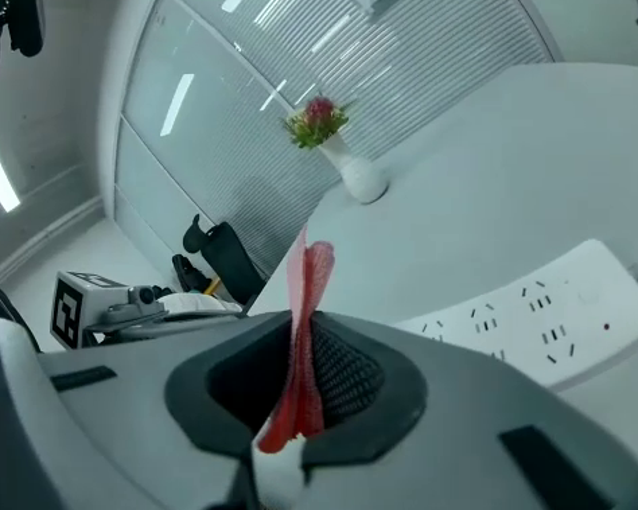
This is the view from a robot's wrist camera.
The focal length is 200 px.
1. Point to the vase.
361,179
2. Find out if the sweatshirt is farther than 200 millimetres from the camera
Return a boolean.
I don't see any sweatshirt in this image.
